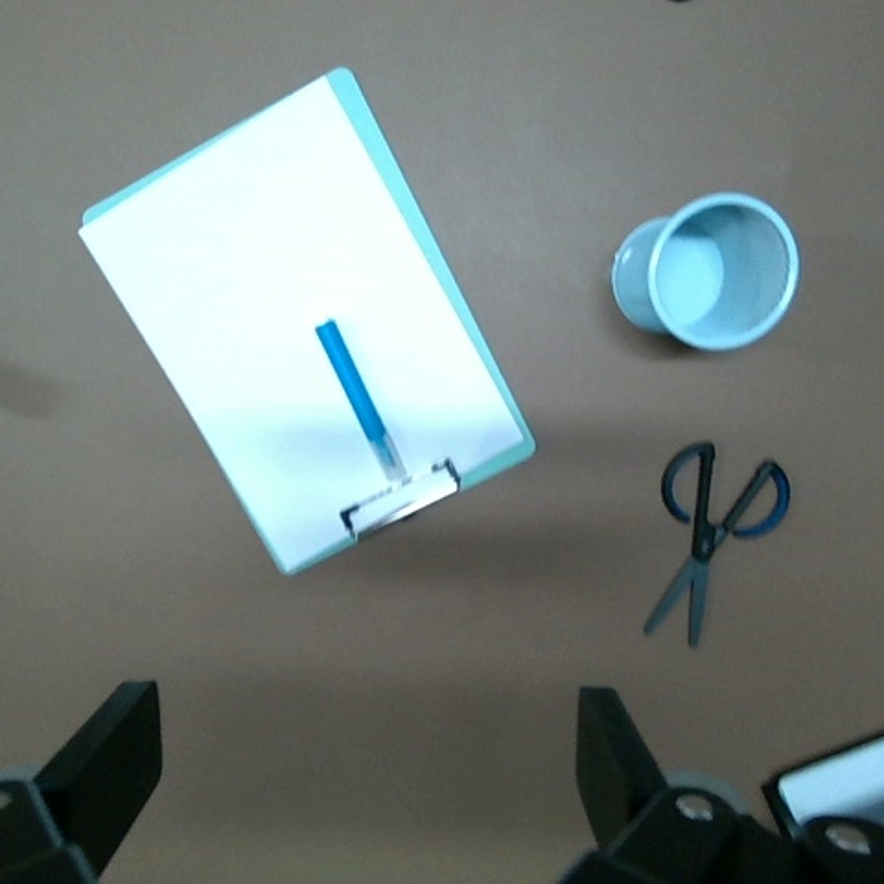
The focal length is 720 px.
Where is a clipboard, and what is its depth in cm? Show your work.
Location: (255, 242)
Edge pixels: (209, 141), (398, 518)
Size in pixels = √((398 - 209)² + (518 - 141)²) = 422 px
True size ≈ 30.6 cm
Depth = focal length · true size / size in pixels = 720 · 30.6 / 422 = 52.2 cm
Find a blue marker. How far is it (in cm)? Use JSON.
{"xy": [358, 395], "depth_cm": 52.2}
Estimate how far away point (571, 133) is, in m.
0.500
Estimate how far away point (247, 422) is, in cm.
54.0
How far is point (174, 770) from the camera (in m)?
0.596
